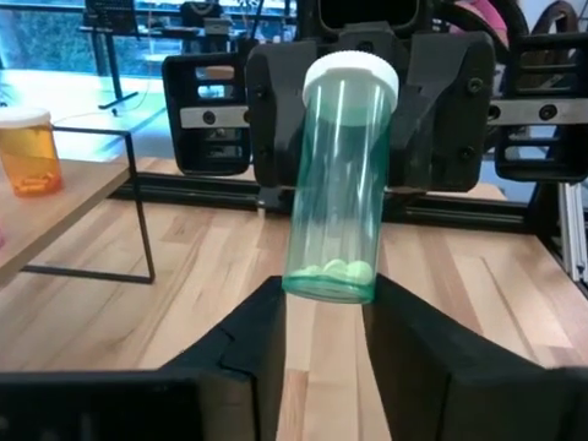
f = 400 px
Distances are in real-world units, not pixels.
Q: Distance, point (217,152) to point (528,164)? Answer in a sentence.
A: The distance from point (217,152) to point (528,164) is 14.5 centimetres.
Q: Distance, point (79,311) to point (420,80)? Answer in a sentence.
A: The distance from point (79,311) to point (420,80) is 41.6 centimetres.
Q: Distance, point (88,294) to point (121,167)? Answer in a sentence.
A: The distance from point (88,294) to point (121,167) is 15.8 centimetres.
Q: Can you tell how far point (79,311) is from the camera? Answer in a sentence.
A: Relative to the camera, point (79,311) sits at a depth of 41.6 centimetres.
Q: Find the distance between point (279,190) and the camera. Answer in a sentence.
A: The scene depth at point (279,190) is 62.8 centimetres.
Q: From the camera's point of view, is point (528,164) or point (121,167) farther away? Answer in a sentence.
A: Between point (528,164) and point (121,167), the one that lies farther from the camera is point (121,167).
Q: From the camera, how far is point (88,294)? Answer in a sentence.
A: Point (88,294) appears at a camera distance of 44.0 centimetres.
